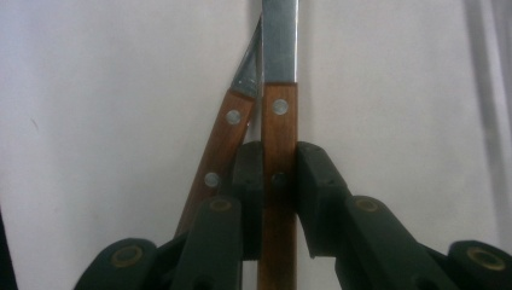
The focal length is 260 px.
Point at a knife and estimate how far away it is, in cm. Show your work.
Position in the image: (278, 129)
Opposite edges: (262, 144), (296, 145)
Size in pixels = sqrt((296 - 262)**2 + (145 - 144)**2) = 34 px
Real size ~ 1.1 cm
Depth = focal length * real size / size in pixels = 260 * 1.1 / 34 = 8.4 cm
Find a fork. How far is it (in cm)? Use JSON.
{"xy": [222, 145], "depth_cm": 9.1}
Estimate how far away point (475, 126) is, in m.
0.121
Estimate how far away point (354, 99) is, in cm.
11.8
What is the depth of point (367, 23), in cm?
11.8
